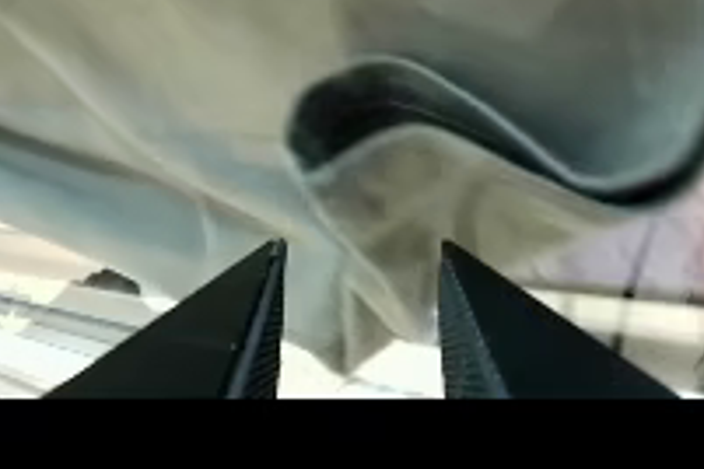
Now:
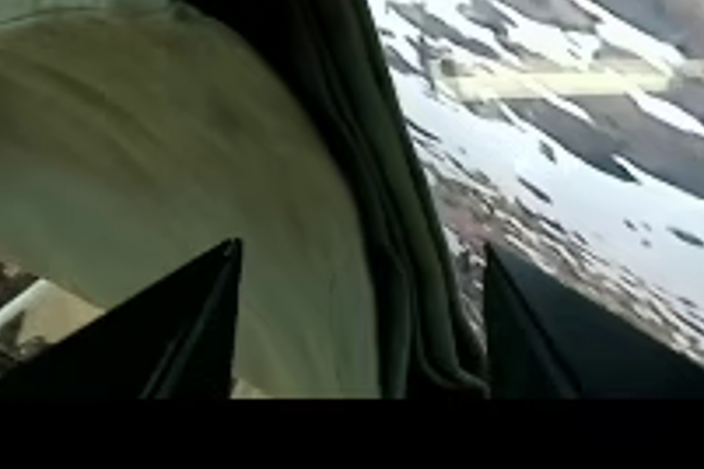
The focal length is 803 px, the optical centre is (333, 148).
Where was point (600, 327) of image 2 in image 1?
on the gripper
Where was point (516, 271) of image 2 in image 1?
on the gripper
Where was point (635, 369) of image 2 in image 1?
on the gripper
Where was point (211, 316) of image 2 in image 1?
on the gripper
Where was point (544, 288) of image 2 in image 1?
on the gripper
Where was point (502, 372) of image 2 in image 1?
on the gripper
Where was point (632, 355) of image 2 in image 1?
on the gripper
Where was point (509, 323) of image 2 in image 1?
on the gripper
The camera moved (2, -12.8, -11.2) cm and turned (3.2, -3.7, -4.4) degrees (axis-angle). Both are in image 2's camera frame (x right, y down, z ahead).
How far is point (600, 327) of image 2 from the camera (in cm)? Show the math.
Same point in image 1: it moves with the camera, so can't triangulate
Estimated depth ≈ 12.6 cm
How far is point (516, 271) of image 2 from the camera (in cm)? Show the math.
Same point in image 1: it moves with the camera, so can't triangulate
Estimated depth ≈ 14.9 cm
